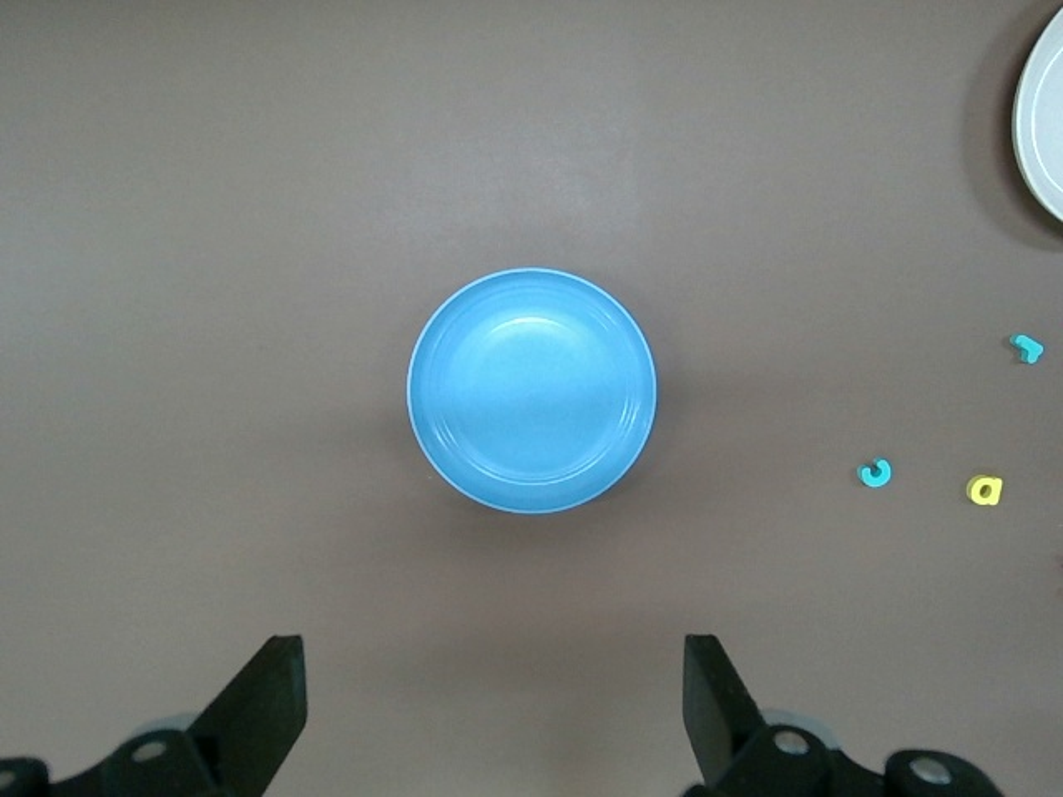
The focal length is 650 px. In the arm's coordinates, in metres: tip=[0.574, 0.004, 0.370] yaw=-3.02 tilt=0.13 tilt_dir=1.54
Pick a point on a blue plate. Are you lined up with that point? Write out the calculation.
Blue plate: pixel (533, 381)
Spot straight below the gripper: (532, 385)
Error right in the picture ≈ 0.001 m
Error up in the picture ≈ 0.003 m
Picture right, in the arm's axes = (cos(yaw), sin(yaw)) = (cos(-3.02), sin(-3.02)) = (-0.993, -0.121)
Picture up, in the arm's axes = (-sin(yaw), cos(yaw)) = (0.121, -0.993)
Move = error right × picture right + error up × picture up = 0.001 × (-0.993, -0.121) + 0.003 × (0.121, -0.993) = (-0.001, -0.003) m
New position = tip + move = (0.574, 0.004) + (-0.001, -0.003) = (0.573, 0.001) m
Distance to move = √((-0.001)² + (-0.003)²) = 0.003 m
Lined up (within 0.02 m)? 0.003 < 0.02, so yes
